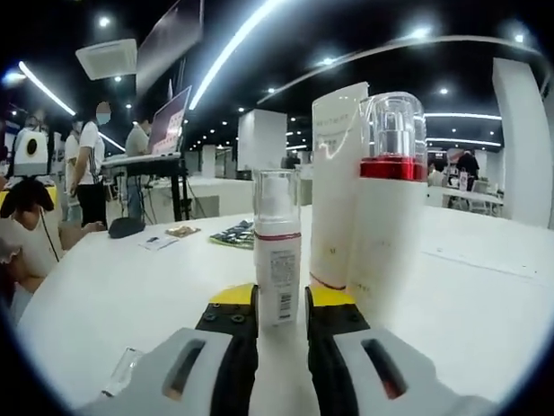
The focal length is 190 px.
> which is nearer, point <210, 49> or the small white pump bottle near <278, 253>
The small white pump bottle near <278, 253>
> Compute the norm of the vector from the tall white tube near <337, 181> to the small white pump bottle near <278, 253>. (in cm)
Roughly 6.1 cm
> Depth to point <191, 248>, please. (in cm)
Roughly 28.8 cm
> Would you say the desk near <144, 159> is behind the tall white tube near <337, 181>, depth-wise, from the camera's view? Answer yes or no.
Yes
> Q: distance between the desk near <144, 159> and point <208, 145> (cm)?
Roughly 530.2 cm
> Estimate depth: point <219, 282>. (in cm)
Roughly 19.7 cm
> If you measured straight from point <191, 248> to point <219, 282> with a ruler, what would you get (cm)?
Roughly 12.0 cm
